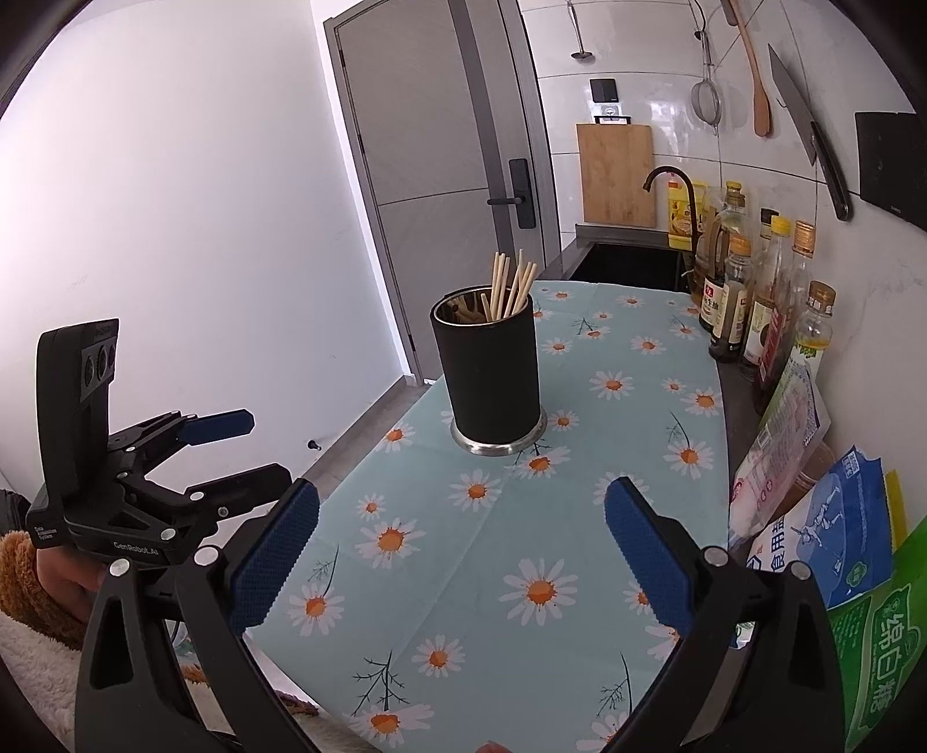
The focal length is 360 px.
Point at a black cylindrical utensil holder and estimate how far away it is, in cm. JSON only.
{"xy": [487, 359], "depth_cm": 34.4}
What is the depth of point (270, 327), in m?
1.336
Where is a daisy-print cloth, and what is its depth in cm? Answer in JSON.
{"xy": [462, 599], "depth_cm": 26.9}
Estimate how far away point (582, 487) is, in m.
0.344
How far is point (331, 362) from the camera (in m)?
1.661
